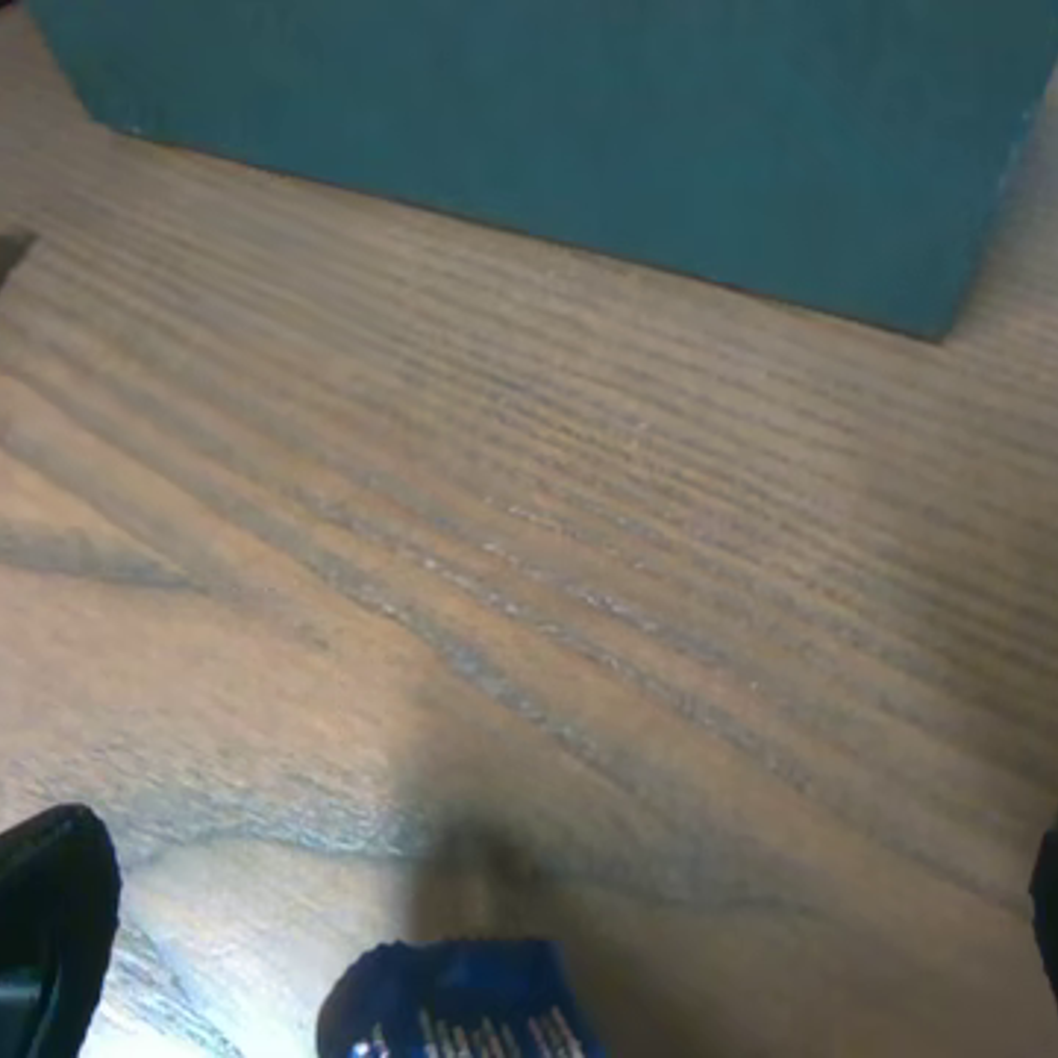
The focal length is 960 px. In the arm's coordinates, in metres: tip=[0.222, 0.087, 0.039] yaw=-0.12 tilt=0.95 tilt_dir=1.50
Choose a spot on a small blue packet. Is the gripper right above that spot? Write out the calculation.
Small blue packet: pixel (474, 1009)
Spot straight below the gripper: (591, 936)
Gap right in the image ≈ -0.014 m
Gap up in the image ≈ -0.011 m
Image right, in the arm's axes = (cos(yaw), sin(yaw)) = (cos(-0.12), sin(-0.12)) = (0.993, -0.120)
Image up, in the arm's axes = (-sin(yaw), cos(yaw)) = (0.120, 0.993)
Move = gap right * image right + gap up * image up = -0.014 * (0.993, -0.120) + (-0.011) * (0.120, 0.993) = (-0.015, -0.009) m
Target = tip + move = (0.222, 0.087) + (-0.015, -0.009) = (0.207, 0.078) m
Length of the move = sqrt((-0.015)^2 + (-0.009)^2) = 0.017 m
Lined up (within 0.02 m)? 0.017 < 0.02, so yes
